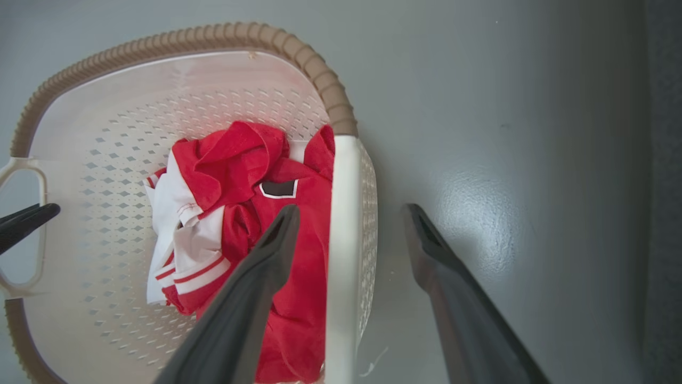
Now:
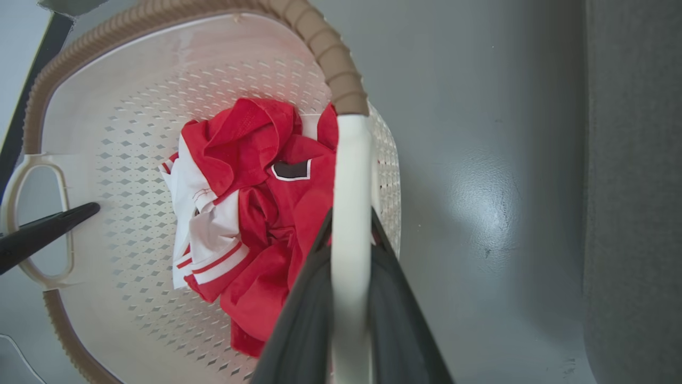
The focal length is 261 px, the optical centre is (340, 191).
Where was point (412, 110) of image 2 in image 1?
[388, 148]
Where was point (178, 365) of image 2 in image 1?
out of view
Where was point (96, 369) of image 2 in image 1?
out of view
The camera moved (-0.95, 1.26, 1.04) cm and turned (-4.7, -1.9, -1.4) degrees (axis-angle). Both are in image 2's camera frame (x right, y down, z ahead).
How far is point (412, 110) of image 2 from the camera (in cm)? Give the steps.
Match in image 1: (388, 148)
Lens distortion: small
With the camera's turn undone = (388, 148) rotated by (4.7, 1.9, 1.4) degrees = (399, 127)
Disparity in y = 127 - 110 = 17 px
Pixels from centre = 127 - 191 = -64 px
Depth = (focal length · move down - pixels from centre · move ahead) / disparity = (261 · 1.26 - (-64) · 1.04) / 17 = (328.86 - (-66.56)) / 17 = 395.42 / 17 = 23.3 cm
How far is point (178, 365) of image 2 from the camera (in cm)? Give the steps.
Match in image 1: out of view, so can't triangulate
Estimated depth ≈ 19.4 cm
